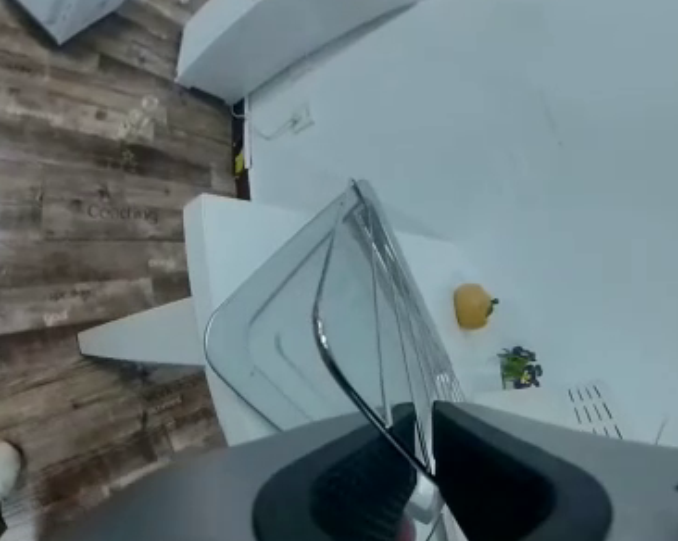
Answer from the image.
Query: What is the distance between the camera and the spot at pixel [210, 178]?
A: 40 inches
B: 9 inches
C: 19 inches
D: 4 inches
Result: A: 40 inches
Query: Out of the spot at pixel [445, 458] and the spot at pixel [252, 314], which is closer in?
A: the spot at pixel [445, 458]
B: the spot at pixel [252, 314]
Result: A: the spot at pixel [445, 458]
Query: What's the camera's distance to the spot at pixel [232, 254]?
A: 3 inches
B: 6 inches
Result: B: 6 inches
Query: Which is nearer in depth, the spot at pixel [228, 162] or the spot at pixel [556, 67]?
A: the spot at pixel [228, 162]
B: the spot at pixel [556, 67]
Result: B: the spot at pixel [556, 67]
